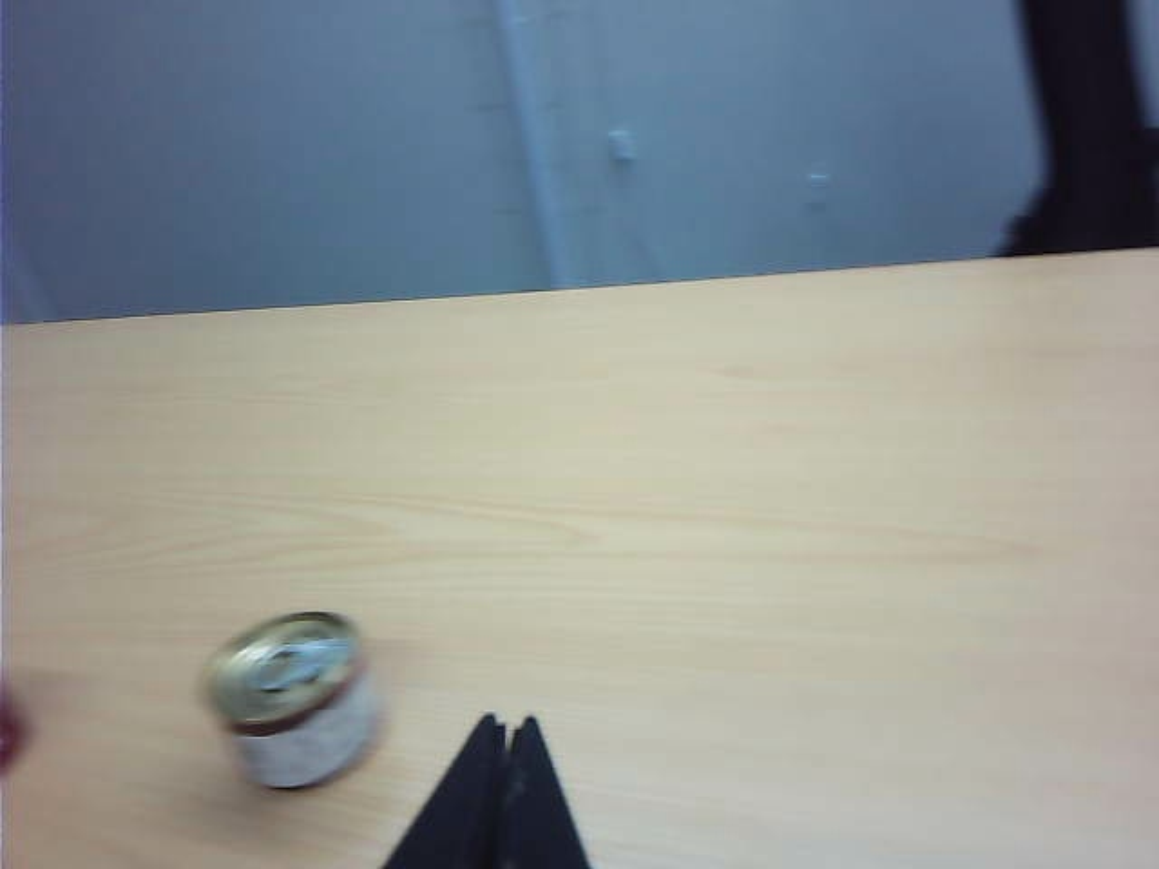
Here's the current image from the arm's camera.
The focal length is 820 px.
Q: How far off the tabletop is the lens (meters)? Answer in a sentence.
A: The camera is 0.235 metres above the tabletop.
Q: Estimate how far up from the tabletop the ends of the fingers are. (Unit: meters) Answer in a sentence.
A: The fingertips are 0.159 metres off the tabletop.
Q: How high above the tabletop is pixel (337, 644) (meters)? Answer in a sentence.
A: Measured up from the tabletop, pixel (337, 644) is at 0.037 metres.
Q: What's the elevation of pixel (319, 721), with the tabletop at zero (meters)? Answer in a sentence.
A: Measured up from the tabletop, pixel (319, 721) is at 0.028 metres.
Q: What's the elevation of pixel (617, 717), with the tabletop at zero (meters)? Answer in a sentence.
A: Relative to the tabletop, the height of pixel (617, 717) is 0.000 metres.
